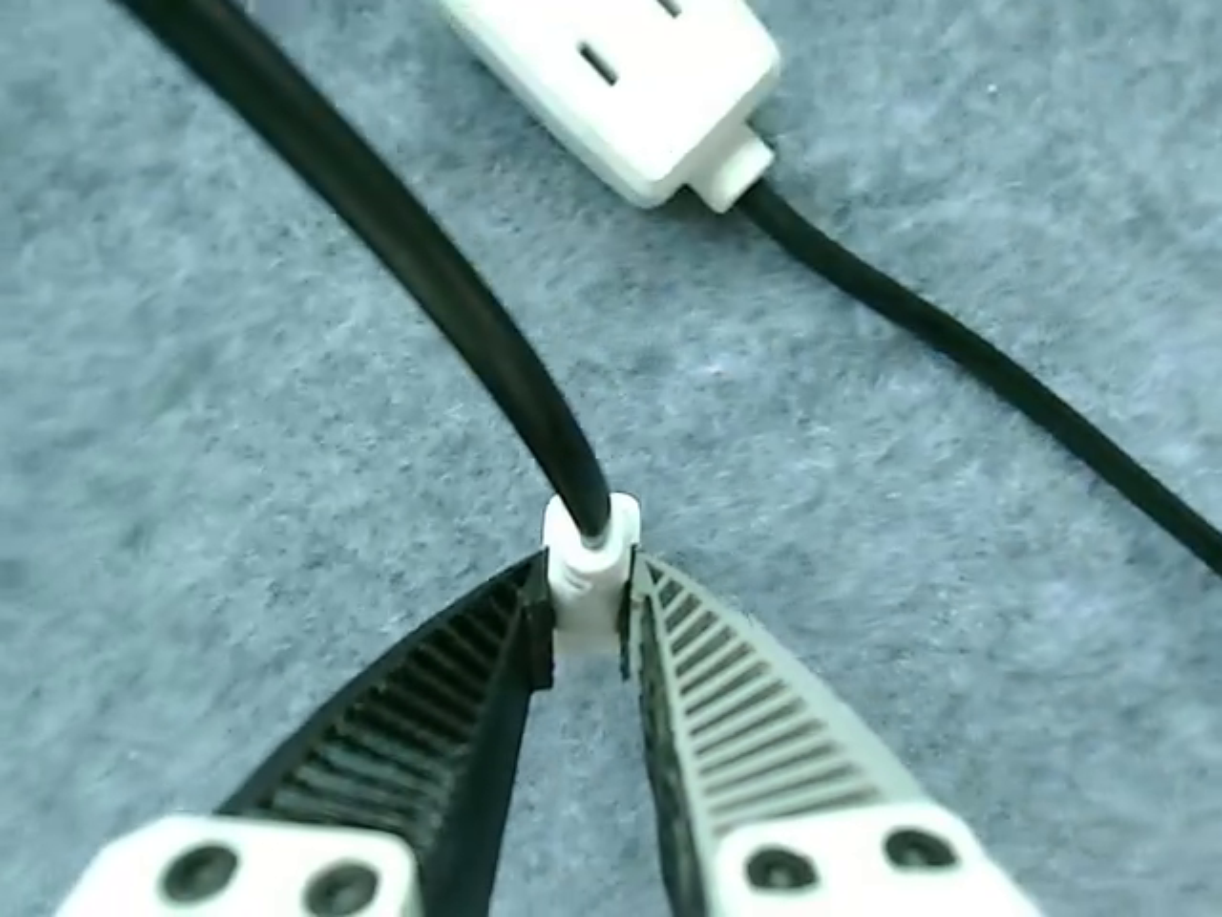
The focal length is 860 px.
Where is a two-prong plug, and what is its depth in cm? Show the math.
Position in the image: (587, 551)
Opposite edges: (548, 570), (628, 573)
Apparent size = sqrt((628 - 548)^2 + (573 - 570)^2) = 80 px
True size: about 1.2 cm
Distance = focal length * true size / apparent size = 860 * 1.2 / 80 = 12.9 cm
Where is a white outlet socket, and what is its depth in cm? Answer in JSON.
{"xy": [615, 73], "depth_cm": 11.2}
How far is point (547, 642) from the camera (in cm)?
12.2
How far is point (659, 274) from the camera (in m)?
0.13
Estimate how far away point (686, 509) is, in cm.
13.9
